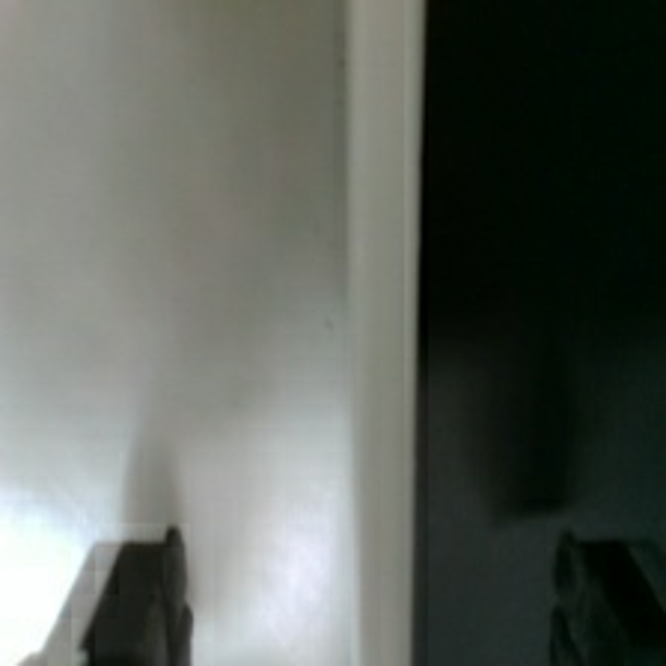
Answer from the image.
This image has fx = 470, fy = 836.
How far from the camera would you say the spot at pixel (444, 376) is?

around 0.077 m

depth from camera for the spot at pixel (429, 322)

around 0.075 m

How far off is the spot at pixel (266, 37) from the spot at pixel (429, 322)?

around 0.036 m

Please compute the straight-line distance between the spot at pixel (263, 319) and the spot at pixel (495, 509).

around 0.045 m

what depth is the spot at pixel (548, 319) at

around 0.076 m

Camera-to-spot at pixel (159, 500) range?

around 0.088 m

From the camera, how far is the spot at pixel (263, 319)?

around 0.082 m

